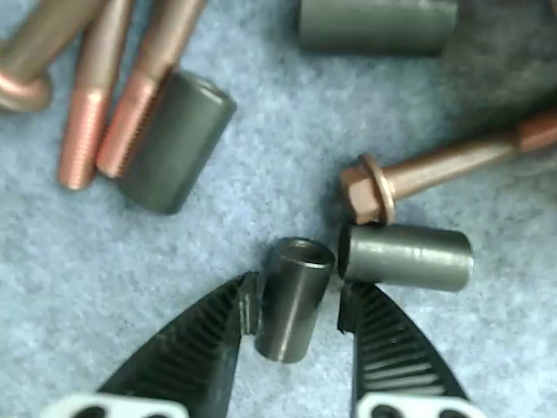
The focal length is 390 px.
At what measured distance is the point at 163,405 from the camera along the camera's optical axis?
72 mm

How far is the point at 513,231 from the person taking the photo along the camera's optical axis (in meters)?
0.120

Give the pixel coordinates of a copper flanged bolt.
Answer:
[434, 170]

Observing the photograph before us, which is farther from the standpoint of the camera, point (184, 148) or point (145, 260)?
point (145, 260)

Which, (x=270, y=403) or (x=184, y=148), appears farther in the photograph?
(x=270, y=403)

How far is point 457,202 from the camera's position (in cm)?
11.7

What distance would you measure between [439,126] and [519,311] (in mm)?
68

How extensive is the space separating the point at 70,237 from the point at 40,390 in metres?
0.063

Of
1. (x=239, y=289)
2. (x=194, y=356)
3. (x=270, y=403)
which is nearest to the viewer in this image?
(x=194, y=356)

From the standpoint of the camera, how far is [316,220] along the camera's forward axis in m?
0.118

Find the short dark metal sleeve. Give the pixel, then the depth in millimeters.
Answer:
(295, 300), 109 millimeters

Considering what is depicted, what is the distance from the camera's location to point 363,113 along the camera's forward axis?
0.108 m

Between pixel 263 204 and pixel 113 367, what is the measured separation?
0.261ft

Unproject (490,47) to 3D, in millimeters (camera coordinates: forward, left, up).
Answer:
(102, -53, 42)

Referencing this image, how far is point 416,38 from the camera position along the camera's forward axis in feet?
0.291

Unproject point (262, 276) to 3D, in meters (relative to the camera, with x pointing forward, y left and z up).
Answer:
(0.125, 0.008, -0.021)

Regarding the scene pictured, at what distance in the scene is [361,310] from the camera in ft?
0.337

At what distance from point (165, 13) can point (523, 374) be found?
0.518ft

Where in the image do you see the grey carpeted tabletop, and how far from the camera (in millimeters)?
(261, 200), 116 millimeters

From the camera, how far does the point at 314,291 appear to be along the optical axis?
0.109 m
